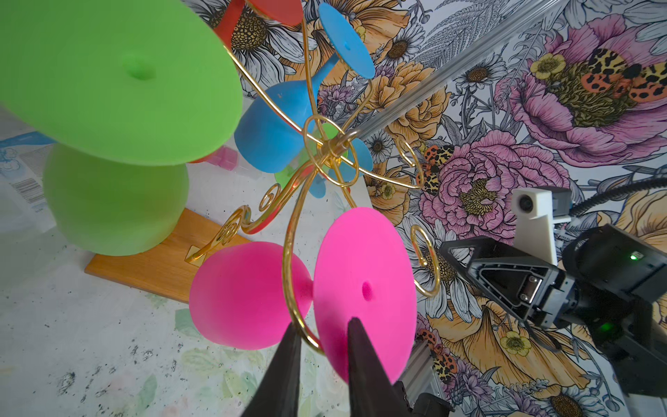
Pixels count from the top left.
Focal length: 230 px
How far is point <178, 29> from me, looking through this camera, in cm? ~10.3 cm
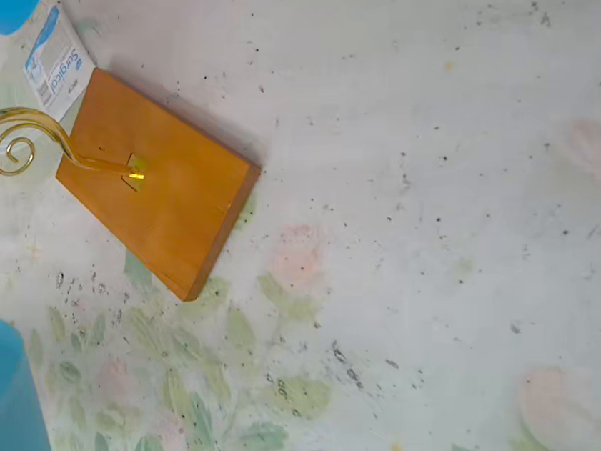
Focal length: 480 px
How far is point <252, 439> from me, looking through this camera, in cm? ~38.8 cm
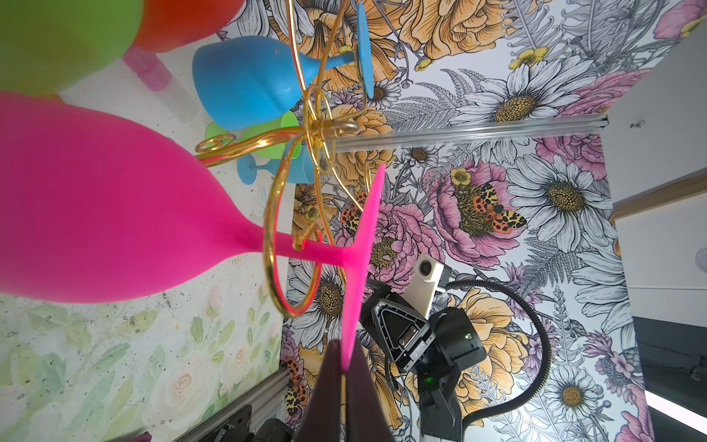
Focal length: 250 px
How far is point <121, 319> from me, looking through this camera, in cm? ~34.1 cm
